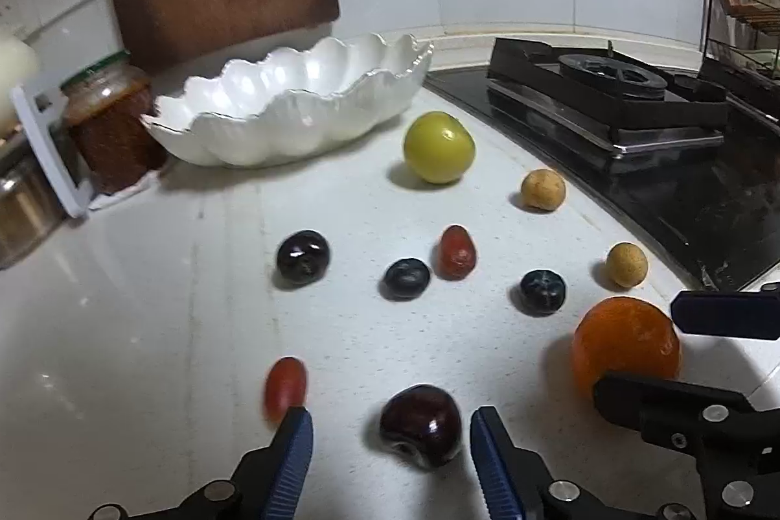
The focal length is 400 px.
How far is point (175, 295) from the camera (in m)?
0.215
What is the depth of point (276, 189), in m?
0.284
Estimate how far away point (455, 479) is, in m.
0.130
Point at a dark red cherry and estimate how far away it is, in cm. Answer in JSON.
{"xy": [422, 435], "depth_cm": 12.4}
